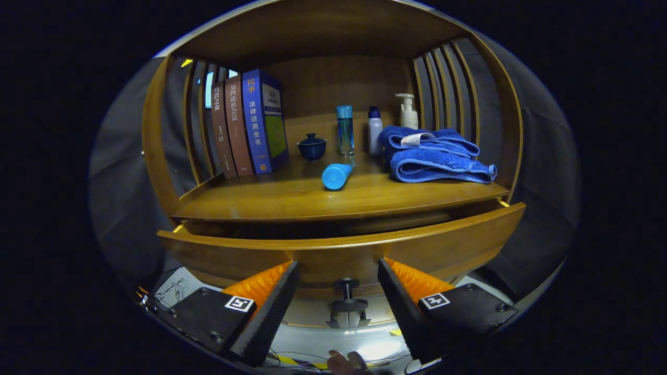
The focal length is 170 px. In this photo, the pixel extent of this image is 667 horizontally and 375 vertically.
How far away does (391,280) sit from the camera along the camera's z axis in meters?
0.10

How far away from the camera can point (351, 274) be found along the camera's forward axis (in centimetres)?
13.6

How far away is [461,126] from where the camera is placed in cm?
24.6

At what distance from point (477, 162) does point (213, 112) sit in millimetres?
520

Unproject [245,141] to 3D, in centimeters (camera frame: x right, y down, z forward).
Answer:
(-18.9, -12.7, 30.2)

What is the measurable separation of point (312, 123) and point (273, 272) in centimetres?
45.4

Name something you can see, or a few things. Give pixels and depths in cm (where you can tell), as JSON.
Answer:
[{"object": "small dark blue lidded cup", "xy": [311, 147], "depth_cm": 35.5}, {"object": "tall clear blue bottle", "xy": [344, 129]}, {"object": "dark drawer knob", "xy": [346, 291]}, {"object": "dark cap", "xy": [374, 112], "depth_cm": 34.0}, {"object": "folded blue towel", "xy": [435, 156], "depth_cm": 19.2}, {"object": "wooden cabinet", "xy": [156, 156]}]

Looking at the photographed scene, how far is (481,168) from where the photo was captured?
19.1cm

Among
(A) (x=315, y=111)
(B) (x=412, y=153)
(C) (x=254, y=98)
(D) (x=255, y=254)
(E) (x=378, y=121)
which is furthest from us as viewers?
(A) (x=315, y=111)

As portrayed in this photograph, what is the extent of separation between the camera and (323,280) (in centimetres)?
14.0

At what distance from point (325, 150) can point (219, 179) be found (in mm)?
306

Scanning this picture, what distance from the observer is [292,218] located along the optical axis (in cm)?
16.2

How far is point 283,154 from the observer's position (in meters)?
0.43

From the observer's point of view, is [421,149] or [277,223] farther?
[421,149]

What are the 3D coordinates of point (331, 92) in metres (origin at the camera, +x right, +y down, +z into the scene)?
(-0.016, -0.330, 0.399)

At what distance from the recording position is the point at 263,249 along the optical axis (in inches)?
4.70

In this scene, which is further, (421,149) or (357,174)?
(357,174)

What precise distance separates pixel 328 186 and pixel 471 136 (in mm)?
287
